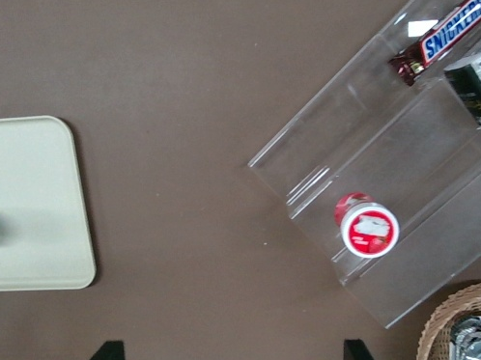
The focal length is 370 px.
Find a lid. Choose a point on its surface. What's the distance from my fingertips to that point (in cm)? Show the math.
Where the fingertips would meet: pixel (236, 342), depth ≈ 15.5 cm
Lid: pixel (369, 228), depth ≈ 36.4 cm
Forward = object depth - fingertip depth = 36.4 - 15.5 = 20.9 cm
Right of the fingertips ≈ 11.7 cm
Down from the fingertips ≈ -4.0 cm
Distance = √(forward² + right² + down²) = √(20.9² + 11.7² + (-4.0)²) = 24.3 cm
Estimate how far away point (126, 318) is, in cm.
60.3
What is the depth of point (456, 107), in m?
0.48
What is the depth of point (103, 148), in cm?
53.8
